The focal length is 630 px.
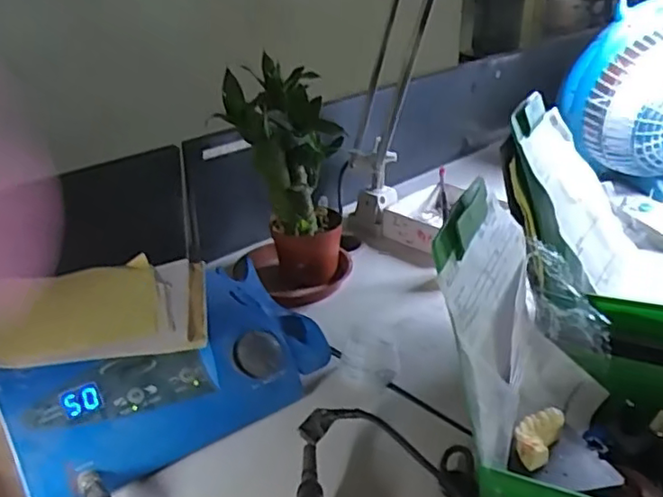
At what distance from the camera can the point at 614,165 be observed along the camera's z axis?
0.917 m

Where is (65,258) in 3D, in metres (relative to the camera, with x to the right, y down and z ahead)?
(-0.212, 0.008, 0.505)

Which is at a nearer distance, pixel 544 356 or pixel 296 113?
pixel 544 356

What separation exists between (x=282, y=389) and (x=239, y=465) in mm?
73

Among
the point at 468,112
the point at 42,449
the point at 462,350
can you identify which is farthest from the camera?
the point at 468,112

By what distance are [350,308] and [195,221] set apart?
0.222 metres

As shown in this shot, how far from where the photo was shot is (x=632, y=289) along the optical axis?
55.4 centimetres

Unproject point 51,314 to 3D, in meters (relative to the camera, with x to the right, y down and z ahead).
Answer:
(-0.243, 0.058, 0.552)

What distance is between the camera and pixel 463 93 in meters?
1.019

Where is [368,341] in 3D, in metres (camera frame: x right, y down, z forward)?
(0.034, 0.084, 0.572)

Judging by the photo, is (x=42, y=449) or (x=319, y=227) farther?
(x=319, y=227)

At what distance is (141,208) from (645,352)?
441 millimetres

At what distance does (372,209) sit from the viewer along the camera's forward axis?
0.828 m

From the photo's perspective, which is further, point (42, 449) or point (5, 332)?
point (5, 332)

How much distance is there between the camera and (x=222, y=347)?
1.663 ft

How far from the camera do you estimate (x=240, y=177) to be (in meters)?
0.784

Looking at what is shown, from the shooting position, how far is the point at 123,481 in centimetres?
46.0

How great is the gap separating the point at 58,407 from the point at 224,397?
0.122 metres

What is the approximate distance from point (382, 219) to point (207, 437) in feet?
1.333

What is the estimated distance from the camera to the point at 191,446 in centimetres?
49.1

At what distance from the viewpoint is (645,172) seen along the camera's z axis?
88.8cm

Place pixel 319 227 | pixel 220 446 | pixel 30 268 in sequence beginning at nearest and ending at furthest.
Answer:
pixel 220 446, pixel 30 268, pixel 319 227

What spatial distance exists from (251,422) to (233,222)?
0.336 m
